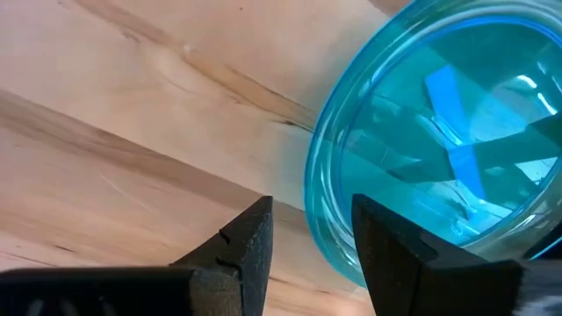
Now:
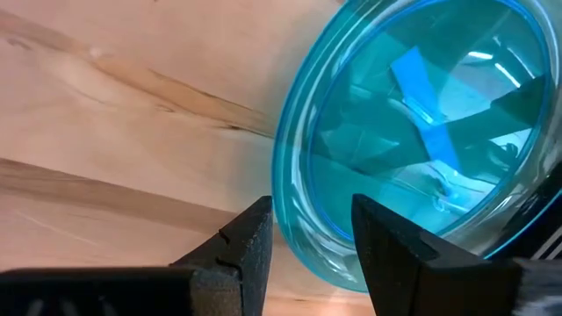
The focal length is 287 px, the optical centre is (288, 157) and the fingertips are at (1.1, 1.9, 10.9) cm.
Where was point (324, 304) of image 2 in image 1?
[342, 297]
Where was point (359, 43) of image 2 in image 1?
[400, 54]
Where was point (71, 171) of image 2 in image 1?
[149, 146]
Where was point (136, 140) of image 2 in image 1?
[205, 125]
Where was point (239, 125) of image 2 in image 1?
[294, 122]
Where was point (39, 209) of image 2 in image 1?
[118, 175]
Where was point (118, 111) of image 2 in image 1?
[195, 98]
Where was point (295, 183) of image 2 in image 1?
[322, 179]
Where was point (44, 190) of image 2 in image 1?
[125, 160]
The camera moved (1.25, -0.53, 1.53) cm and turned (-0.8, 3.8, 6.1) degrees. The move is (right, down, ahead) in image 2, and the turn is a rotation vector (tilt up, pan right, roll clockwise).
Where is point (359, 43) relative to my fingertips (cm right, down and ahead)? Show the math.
Match in image 1: (400, 54)
Lens distortion: small
With the camera's turn undone = (400, 54) rotated by (0.8, -3.8, -6.1) degrees = (368, 42)
Parallax in x = 368 - 359 = 9 px, too small to triangulate
Estimated depth ≈ 11.9 cm
Right of the camera = (x - centre x) × depth / focal length = (359 - 288) × 11.9 / 287 = 2.9 cm
Down from the camera = (y - centre y) × depth / focal length = (43 - 157) × 11.9 / 287 = -4.7 cm
Offset = (right, down, depth) - fingertips = (2.9, -4.7, 11.9) - (1.1, 1.9, 10.9) = (1.8, -6.6, 1.0) cm
Is that point where the fingertips would close? no
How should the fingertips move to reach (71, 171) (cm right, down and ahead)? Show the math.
Match in image 1: (149, 146)
Lens distortion: small
With the camera's turn undone = (149, 146) rotated by (0.8, -3.8, -6.1) degrees = (124, 158)
Parallax in x = 124 - 71 = 53 px
Pixels from centre = 124 - 288 = -164 px
Depth = (focal length × move right - pixels from centre × move ahead) / parallax = (287 × 1.25 - (-164) × 1.53) / 53 = (358.75 - (-250.92)) / 53 = 609.67 / 53 = 11.5 cm
Right of the camera = (x - centre x) × depth / focal length = (71 - 288) × 11.5 / 287 = -8.7 cm
Down from the camera = (y - centre y) × depth / focal length = (171 - 157) × 11.5 / 287 = 0.6 cm
Offset = (right, down, depth) - fingertips = (-8.7, 0.6, 11.5) - (1.1, 1.9, 10.9) = (-9.8, -1.3, 0.6) cm
Is that point where the fingertips would close? no
